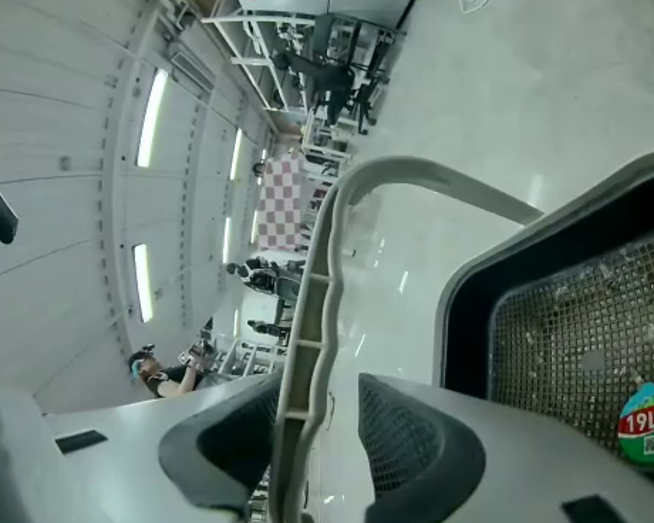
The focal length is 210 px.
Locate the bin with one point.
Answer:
(593, 327)

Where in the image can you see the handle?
(310, 313)

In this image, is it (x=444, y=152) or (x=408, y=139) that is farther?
(x=408, y=139)

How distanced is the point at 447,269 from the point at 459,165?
0.31m

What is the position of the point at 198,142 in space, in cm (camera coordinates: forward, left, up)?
(347.6, 245.9, 231.6)

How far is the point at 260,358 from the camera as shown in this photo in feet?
12.99

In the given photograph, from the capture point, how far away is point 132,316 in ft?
8.14

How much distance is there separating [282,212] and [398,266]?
3.285 feet

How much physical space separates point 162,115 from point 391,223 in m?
3.84

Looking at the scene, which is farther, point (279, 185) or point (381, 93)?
point (381, 93)

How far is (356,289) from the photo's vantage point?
1.48 metres

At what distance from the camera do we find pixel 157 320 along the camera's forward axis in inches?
128.16

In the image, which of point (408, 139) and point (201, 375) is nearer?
point (408, 139)

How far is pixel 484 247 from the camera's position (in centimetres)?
42.6

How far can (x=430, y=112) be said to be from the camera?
787mm

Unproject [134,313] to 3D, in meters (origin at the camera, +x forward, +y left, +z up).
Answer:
(2.525, 2.926, -0.760)

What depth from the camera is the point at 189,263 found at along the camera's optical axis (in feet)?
13.54

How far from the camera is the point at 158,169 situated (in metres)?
2.80

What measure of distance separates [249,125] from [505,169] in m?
5.84
